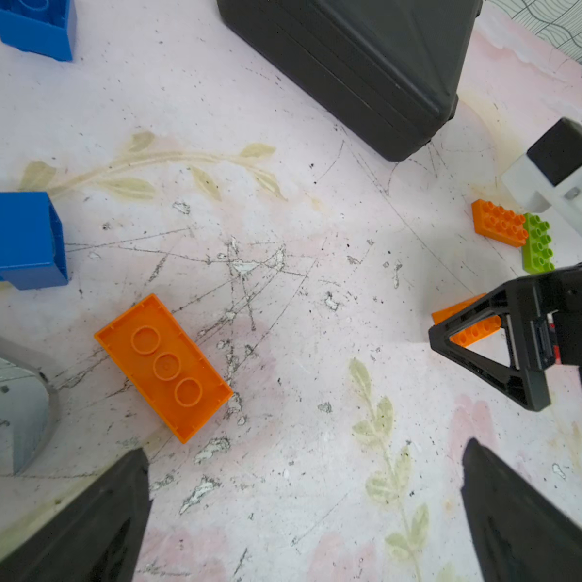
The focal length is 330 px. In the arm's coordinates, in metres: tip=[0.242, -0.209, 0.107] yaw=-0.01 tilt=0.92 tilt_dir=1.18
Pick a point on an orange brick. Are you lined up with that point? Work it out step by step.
Orange brick: at (144, 340)
Going straight down, the gripper lands at: (229, 444)
Gap right in the image ≈ -0.048 m
Gap up in the image ≈ 0.046 m
Image right, in the arm's axes = (cos(yaw), sin(yaw)) = (cos(-0.01), sin(-0.01)) = (1.000, -0.010)
Image up, in the arm's axes = (-sin(yaw), cos(yaw)) = (0.010, 1.000)
Move = gap right · image right + gap up · image up = -0.048 · (1.000, -0.010) + 0.046 · (0.010, 1.000) = (-0.048, 0.046) m
Target = tip + move = (0.242, -0.209) + (-0.048, 0.046) = (0.194, -0.163) m
Length of the move = √((-0.048)² + 0.046²) = 0.066 m
Lined up (within 0.02 m)? 0.066 ≥ 0.02, so no
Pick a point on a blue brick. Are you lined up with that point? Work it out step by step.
Blue brick: at (24, 255)
Going straight down, the gripper lands at: (229, 444)
Gap right in the image ≈ -0.097 m
Gap up in the image ≈ 0.070 m
Image right, in the arm's axes = (cos(yaw), sin(yaw)) = (cos(-0.01), sin(-0.01)) = (1.000, -0.010)
Image up, in the arm's axes = (-sin(yaw), cos(yaw)) = (0.010, 1.000)
Move = gap right · image right + gap up · image up = -0.097 · (1.000, -0.010) + 0.070 · (0.010, 1.000) = (-0.096, 0.071) m
Target = tip + move = (0.242, -0.209) + (-0.096, 0.071) = (0.146, -0.138) m
Length of the move = √((-0.096)² + 0.071²) = 0.119 m
Lined up (within 0.02 m)? 0.119 ≥ 0.02, so no
